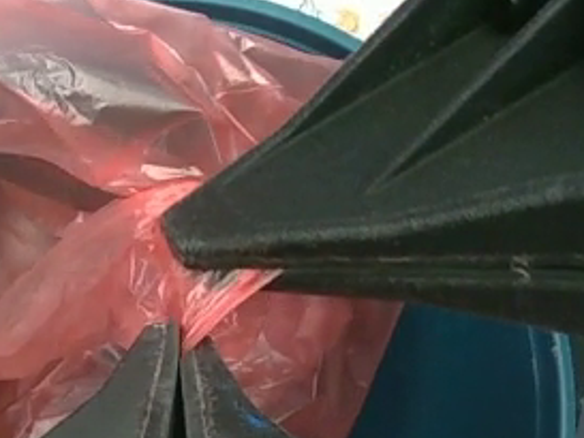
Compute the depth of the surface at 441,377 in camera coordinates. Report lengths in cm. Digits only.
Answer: 32.2
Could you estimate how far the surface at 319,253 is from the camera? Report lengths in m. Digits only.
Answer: 0.138
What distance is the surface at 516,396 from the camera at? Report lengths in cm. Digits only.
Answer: 29.2
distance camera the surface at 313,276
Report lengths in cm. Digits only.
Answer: 14.3
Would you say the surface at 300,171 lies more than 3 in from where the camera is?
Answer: yes
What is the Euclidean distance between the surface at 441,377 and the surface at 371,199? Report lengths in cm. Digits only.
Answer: 19.9
